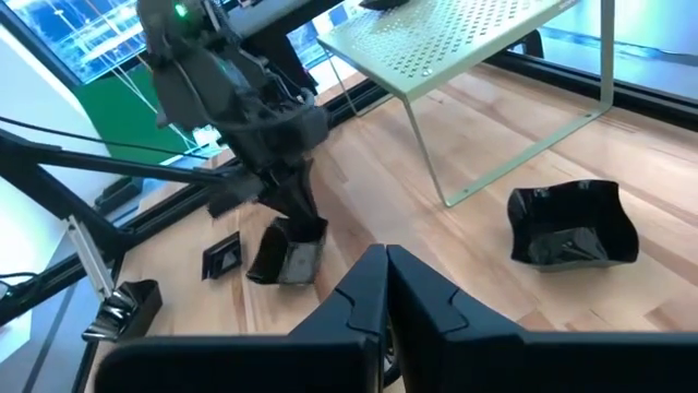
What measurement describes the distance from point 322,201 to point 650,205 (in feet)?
1.20

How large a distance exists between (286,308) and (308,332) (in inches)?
14.12

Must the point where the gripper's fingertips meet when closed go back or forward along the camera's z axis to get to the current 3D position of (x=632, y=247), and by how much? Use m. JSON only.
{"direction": "forward", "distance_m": 0.149}

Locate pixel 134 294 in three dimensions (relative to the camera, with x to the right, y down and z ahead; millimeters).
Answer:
(-303, 134, 478)

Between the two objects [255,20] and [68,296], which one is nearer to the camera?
[68,296]

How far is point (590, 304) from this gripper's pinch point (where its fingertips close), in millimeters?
245

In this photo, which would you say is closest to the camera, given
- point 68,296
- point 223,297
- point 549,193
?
point 549,193

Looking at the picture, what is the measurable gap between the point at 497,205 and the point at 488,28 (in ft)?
0.58

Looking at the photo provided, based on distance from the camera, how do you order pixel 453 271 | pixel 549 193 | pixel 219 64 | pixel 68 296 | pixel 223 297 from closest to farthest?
1. pixel 219 64
2. pixel 549 193
3. pixel 453 271
4. pixel 223 297
5. pixel 68 296

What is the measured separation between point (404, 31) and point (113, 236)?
23.25 inches

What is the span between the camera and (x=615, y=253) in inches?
10.88

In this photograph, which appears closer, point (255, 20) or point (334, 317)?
point (334, 317)

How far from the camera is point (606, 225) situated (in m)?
0.29

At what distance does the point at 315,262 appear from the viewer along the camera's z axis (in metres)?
0.41

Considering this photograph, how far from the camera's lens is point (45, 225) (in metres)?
2.62

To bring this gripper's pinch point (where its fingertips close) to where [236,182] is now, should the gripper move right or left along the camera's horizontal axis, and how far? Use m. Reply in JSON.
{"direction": "left", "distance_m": 0.123}

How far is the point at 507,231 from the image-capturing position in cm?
34.7

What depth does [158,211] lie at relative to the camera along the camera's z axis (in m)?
0.67

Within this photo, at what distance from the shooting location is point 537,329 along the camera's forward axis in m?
0.28

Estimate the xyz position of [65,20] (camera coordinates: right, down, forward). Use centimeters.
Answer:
(-214.1, -129.7, 257.2)

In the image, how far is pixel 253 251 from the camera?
48.9 centimetres

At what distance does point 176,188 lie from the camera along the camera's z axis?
0.72m

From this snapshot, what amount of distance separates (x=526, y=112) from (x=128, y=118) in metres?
3.17

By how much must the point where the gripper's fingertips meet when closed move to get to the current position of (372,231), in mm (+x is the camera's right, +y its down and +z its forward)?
(9, 24, 314)

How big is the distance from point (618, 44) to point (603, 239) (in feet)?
7.37

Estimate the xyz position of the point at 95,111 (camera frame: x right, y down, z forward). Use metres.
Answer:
(-2.053, -0.664, 2.745)

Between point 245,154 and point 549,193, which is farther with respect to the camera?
point 245,154
